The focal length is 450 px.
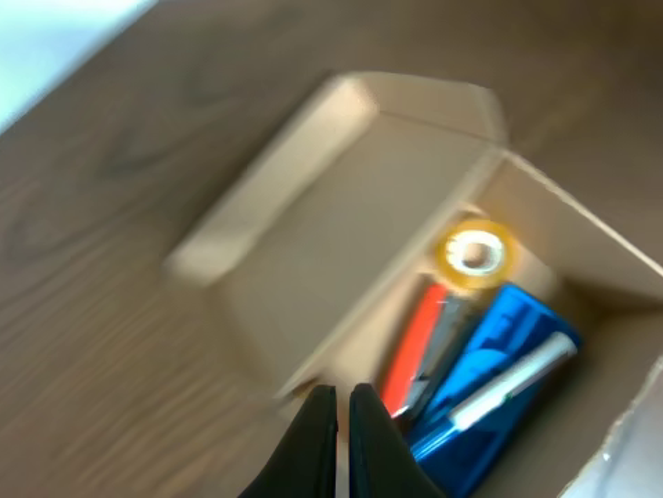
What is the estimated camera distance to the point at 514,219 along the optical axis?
31.4cm

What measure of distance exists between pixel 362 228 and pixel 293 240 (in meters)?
0.060

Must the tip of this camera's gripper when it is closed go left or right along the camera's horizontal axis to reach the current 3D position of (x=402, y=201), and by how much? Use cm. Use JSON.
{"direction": "right", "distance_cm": 4.3}

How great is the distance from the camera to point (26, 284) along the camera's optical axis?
0.379m

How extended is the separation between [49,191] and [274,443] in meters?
0.288

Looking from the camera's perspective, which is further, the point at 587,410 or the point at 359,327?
the point at 359,327

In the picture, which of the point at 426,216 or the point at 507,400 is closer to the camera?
the point at 426,216

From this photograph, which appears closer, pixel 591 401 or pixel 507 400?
pixel 591 401

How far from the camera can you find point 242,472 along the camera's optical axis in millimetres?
335

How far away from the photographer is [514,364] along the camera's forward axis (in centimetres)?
30.0

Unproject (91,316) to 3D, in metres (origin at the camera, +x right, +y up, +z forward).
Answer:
(-0.196, -0.055, 0.368)

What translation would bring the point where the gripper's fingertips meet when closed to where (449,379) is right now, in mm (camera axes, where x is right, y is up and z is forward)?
(80, -55, 210)

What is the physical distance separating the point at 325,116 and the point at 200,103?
12.3 centimetres

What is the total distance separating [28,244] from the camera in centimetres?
38.5

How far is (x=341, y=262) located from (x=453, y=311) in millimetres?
104

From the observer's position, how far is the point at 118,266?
1.225 ft

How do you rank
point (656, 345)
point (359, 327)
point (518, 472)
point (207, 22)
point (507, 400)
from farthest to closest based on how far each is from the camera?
point (207, 22) → point (359, 327) → point (507, 400) → point (518, 472) → point (656, 345)

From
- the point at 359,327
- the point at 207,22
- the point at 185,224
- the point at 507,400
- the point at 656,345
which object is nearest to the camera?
the point at 656,345

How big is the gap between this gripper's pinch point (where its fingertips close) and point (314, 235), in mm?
219

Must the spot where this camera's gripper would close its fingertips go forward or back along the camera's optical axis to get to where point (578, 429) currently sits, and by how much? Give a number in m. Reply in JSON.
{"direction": "forward", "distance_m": 0.155}

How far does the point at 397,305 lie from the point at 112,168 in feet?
0.884

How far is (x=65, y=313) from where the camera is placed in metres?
0.371

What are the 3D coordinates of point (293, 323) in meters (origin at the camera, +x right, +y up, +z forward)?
(-0.023, -0.045, 0.272)

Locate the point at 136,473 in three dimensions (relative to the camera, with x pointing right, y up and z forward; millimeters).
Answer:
(-149, -171, 342)

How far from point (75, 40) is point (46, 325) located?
0.259m

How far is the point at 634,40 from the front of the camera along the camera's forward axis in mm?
364

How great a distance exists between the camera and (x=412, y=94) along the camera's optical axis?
0.972 feet
